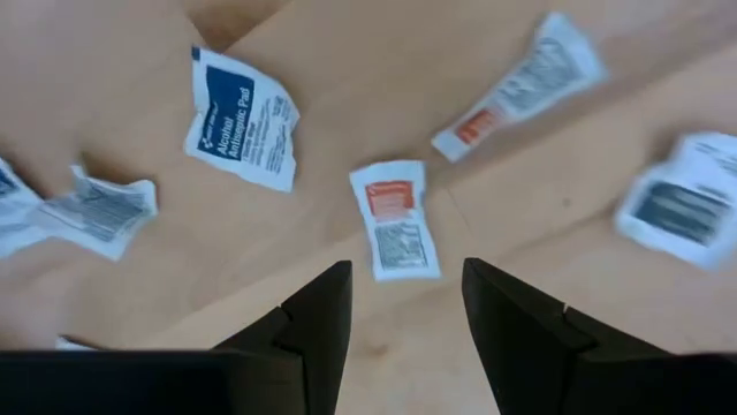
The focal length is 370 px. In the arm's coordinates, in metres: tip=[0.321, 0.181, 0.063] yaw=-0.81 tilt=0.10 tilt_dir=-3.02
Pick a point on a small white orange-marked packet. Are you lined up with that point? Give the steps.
Small white orange-marked packet: pixel (396, 219)
Where the gripper would land: (402, 192)
Error right in the image: about -0.002 m
Error up in the image: about -0.013 m
Image right, in the arm's axes = (cos(yaw), sin(yaw)) = (cos(-0.81), sin(-0.81)) = (0.689, -0.724)
Image up, in the arm's axes = (-sin(yaw), cos(yaw)) = (0.724, 0.689)
Move = error right * image right + error up * image up = -0.002 * (0.689, -0.724) + (-0.013) * (0.724, 0.689) = (-0.011, -0.008) m
Target = tip + move = (0.321, 0.181) + (-0.011, -0.008) = (0.310, 0.173) m
Distance to move = sqrt((-0.011)^2 + (-0.008)^2) = 0.014 m
Lined up (within 0.02 m)? 0.014 < 0.02, so yes
